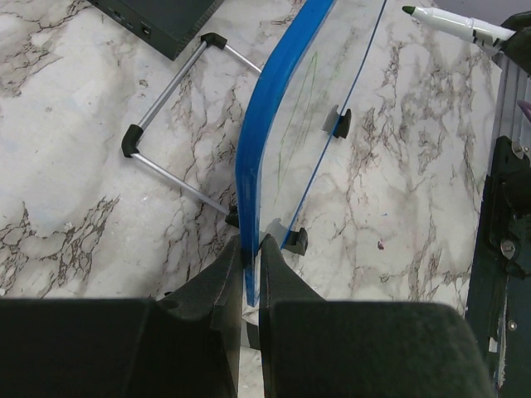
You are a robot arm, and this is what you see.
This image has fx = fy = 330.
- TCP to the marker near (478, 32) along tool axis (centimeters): 8
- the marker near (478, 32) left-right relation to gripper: right
